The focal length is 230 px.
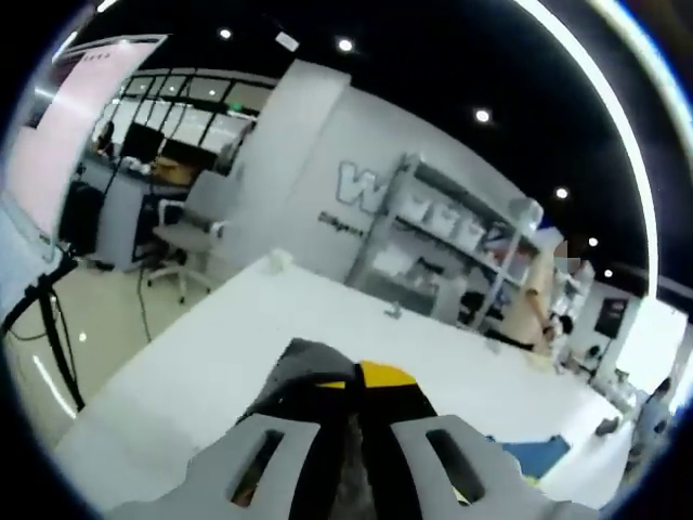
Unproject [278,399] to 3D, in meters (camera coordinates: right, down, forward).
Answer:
(-0.025, 0.049, 0.067)

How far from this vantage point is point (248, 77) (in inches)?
94.45

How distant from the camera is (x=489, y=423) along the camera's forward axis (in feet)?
1.159

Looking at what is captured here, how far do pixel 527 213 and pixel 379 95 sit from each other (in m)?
2.337

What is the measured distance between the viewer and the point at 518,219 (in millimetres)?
2288

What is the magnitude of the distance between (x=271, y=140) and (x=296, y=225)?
3.264ft

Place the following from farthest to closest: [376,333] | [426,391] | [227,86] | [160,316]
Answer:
1. [227,86]
2. [160,316]
3. [376,333]
4. [426,391]

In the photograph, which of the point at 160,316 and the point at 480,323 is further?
the point at 480,323

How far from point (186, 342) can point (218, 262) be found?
7.387ft

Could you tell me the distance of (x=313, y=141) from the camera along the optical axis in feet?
6.957

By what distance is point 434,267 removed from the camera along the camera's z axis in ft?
9.184

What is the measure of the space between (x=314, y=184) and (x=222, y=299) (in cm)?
222.6

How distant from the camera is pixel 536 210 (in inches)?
85.11

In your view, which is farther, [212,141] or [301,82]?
[212,141]

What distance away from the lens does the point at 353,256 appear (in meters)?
2.662

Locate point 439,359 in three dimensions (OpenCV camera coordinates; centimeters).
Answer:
(26.8, 30.5, 62.2)

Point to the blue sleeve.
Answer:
(536, 455)

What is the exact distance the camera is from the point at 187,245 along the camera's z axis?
1305mm
